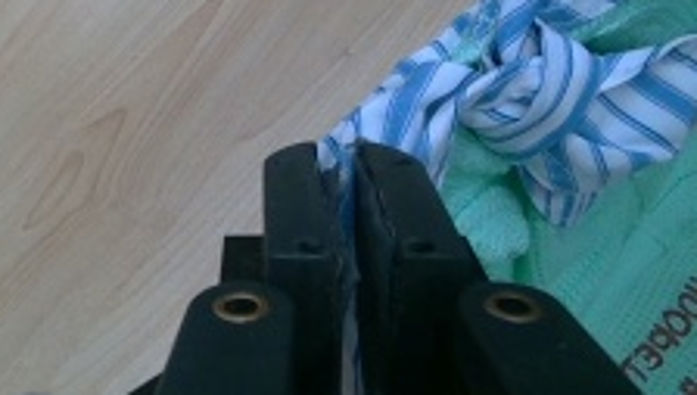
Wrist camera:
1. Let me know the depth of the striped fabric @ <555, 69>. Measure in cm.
about 10.5 cm
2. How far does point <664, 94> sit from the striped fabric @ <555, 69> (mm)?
about 29 mm
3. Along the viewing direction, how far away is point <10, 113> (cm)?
about 26.2 cm
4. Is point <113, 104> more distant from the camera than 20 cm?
yep
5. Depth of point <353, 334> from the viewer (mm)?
about 92 mm
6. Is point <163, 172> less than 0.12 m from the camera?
nope
